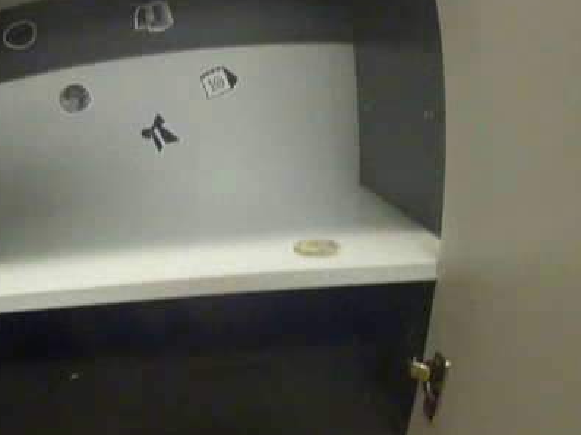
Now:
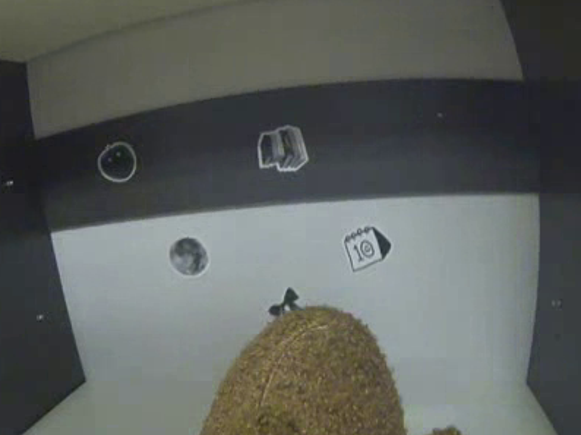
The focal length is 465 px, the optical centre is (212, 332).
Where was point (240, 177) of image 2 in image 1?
[118, 38]
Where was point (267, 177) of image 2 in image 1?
[140, 37]
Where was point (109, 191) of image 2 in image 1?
[8, 57]
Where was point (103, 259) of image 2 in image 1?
[0, 110]
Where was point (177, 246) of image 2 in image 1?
[66, 92]
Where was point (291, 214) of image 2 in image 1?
[157, 63]
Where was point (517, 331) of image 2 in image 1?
[346, 146]
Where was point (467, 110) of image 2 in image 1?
out of view
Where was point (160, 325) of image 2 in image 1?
[48, 163]
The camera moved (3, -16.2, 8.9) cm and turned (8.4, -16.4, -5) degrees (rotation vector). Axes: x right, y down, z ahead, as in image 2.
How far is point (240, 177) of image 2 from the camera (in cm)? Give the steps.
Match in image 1: (118, 38)
Lens distortion: too large to triangulate
Estimated depth ≈ 41.3 cm
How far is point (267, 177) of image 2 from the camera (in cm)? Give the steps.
Match in image 1: (140, 37)
Lens distortion: too large to triangulate
Estimated depth ≈ 40.6 cm
